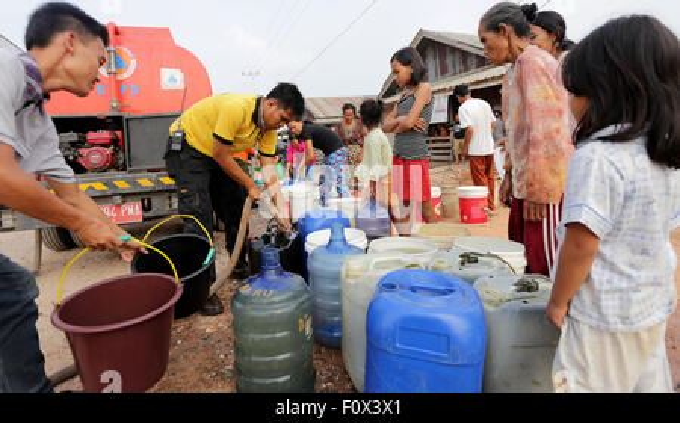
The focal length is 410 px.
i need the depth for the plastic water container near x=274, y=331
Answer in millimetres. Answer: About 1344 mm from the camera.
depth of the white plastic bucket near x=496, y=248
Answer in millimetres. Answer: Estimated at 1621 mm.
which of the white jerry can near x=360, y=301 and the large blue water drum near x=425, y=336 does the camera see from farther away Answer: The white jerry can is further away.
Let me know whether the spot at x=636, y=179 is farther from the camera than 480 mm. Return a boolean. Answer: true
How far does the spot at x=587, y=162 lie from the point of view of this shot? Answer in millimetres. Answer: Roughly 905 mm from the viewpoint.
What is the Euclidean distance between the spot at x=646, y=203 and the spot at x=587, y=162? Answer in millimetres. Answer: Straight line: 154 mm.
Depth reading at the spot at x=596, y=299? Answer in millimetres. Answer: It's 947 mm away.
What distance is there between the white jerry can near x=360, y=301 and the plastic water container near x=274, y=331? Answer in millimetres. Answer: Around 301 mm.
